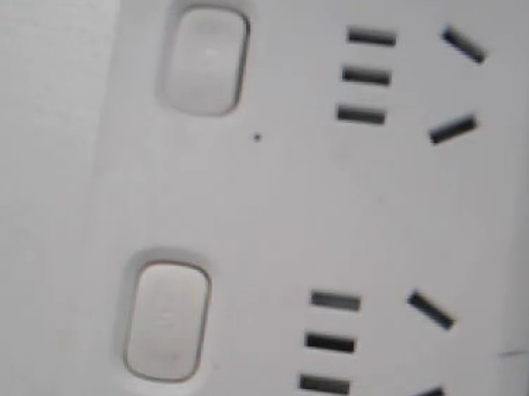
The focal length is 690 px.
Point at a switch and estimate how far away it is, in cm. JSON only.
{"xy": [211, 36], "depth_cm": 10.7}
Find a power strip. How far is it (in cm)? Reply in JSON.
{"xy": [301, 342], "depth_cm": 9.8}
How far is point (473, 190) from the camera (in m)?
0.102
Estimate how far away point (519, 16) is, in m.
0.106
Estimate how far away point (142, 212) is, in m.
0.103
